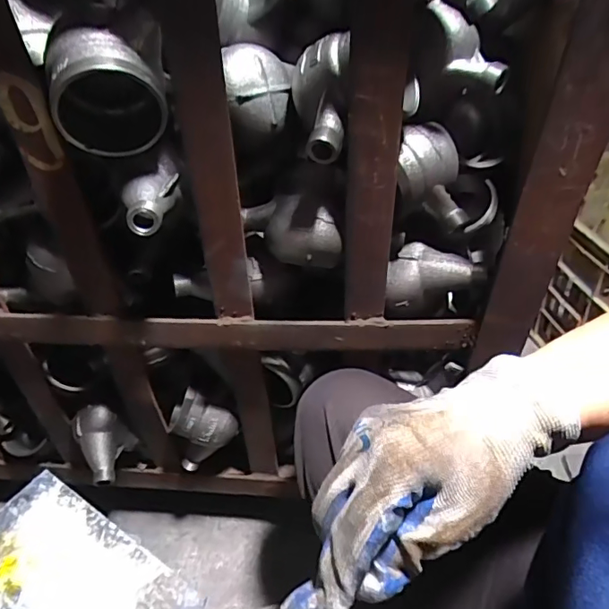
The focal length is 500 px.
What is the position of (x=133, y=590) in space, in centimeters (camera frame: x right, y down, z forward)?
(-15.7, 26.3, 46.2)

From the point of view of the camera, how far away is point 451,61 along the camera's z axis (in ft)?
1.328

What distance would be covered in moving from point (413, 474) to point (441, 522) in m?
0.027

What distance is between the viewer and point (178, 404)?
27.52 inches

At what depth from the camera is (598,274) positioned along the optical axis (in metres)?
0.865

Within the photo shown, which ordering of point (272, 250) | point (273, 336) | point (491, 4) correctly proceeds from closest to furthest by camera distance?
1. point (491, 4)
2. point (272, 250)
3. point (273, 336)

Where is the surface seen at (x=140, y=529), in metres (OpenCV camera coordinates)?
(-0.270, 0.370, 0.827)

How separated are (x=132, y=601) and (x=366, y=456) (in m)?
0.345

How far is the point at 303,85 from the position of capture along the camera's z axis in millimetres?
382

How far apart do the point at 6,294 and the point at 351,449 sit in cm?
45.7

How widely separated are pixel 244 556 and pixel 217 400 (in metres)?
0.311

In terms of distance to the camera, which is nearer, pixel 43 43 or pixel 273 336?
pixel 43 43

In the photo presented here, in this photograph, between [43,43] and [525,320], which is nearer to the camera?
[43,43]

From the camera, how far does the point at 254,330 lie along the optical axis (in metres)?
0.512

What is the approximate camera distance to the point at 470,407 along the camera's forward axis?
0.260 m

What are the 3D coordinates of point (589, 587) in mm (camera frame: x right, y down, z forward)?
(116, 115, 205)

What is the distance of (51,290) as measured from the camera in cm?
51.6

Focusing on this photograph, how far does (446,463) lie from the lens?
0.230 meters

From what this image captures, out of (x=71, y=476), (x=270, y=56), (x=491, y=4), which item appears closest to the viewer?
(x=491, y=4)

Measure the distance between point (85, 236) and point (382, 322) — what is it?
298 millimetres

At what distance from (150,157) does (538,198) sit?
30.6cm

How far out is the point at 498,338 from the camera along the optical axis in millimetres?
495

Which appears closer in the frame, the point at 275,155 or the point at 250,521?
the point at 275,155
